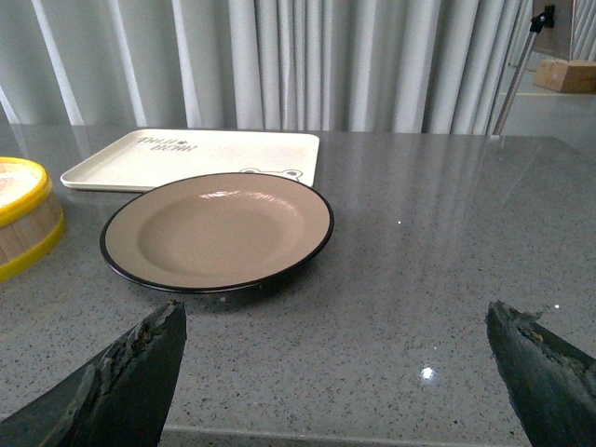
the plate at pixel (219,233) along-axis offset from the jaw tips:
27.1 cm
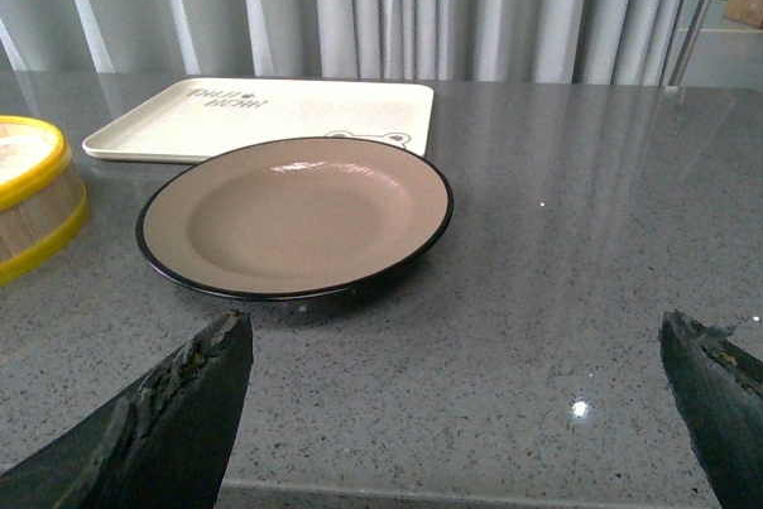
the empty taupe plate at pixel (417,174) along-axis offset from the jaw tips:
30.0 cm
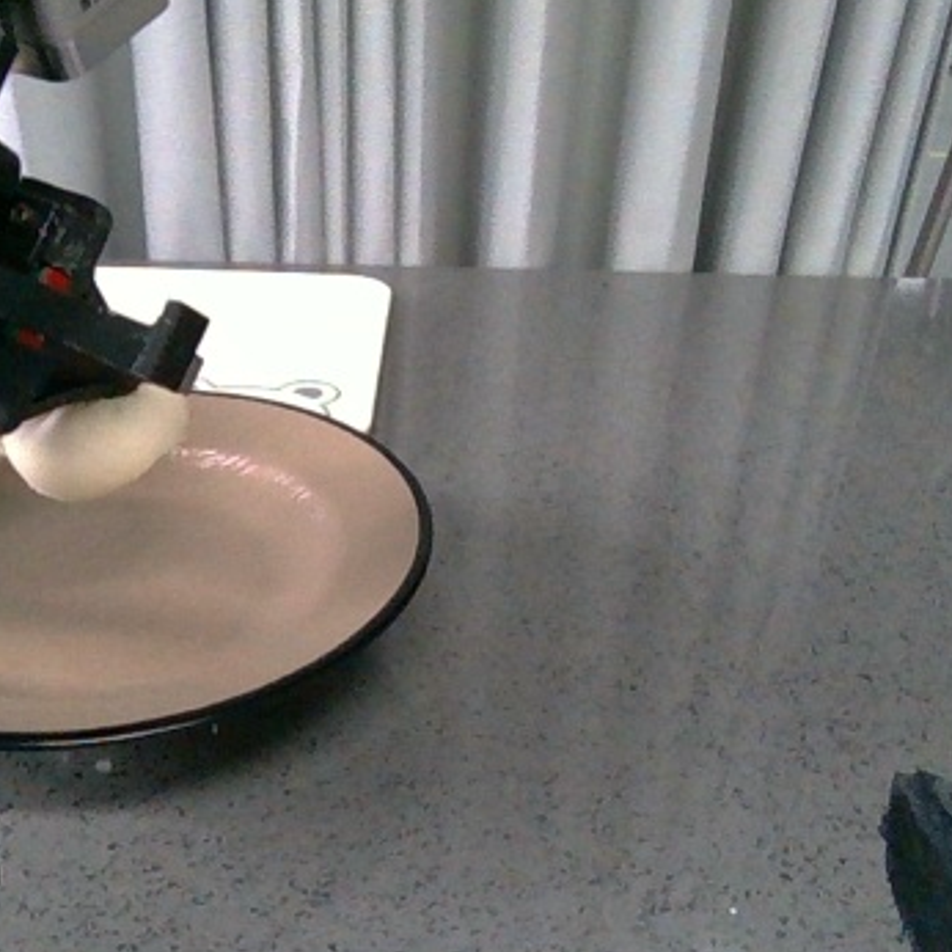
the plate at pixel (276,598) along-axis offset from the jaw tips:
24.5 cm
